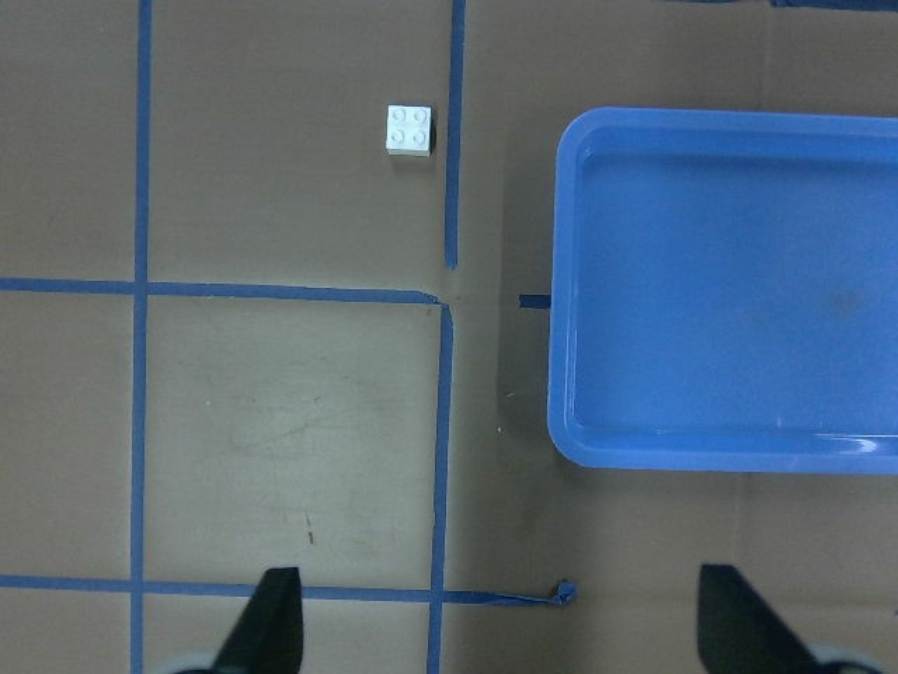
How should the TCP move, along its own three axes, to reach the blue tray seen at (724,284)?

right by 20.2 centimeters, up by 6.4 centimeters, forward by 35.9 centimeters

